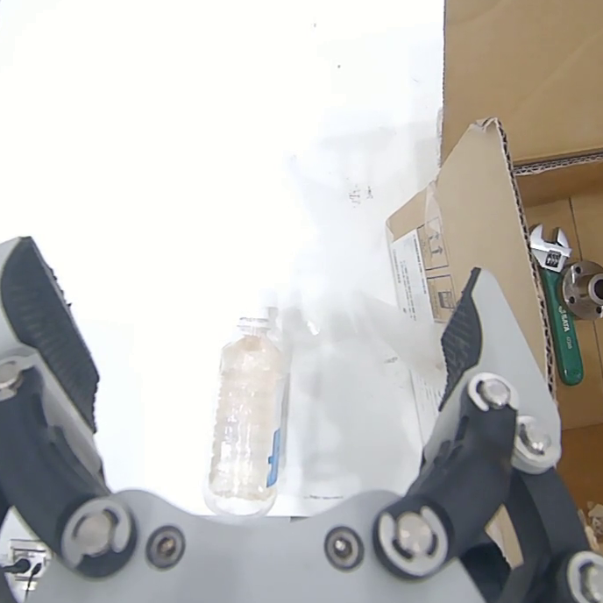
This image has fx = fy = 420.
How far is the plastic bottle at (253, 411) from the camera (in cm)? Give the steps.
Actual size: about 6.1 cm
Endpoints: (218, 408), (282, 415)
Apparent size = sqrt((282 - 218)^2 + (415 - 408)^2) = 64 px
Depth = focal length * actual size / apparent size = 420 * 6.1 / 64 = 40.0 cm
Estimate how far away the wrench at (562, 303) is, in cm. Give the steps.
Actual size: about 13.8 cm
Endpoints: (549, 242), (580, 381)
Apparent size = sqrt((580 - 549)^2 + (381 - 242)^2) = 142 px
Depth = focal length * actual size / apparent size = 420 * 13.8 / 142 = 40.8 cm
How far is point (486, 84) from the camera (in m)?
0.242
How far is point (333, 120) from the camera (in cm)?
44.8
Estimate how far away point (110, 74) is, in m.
0.469
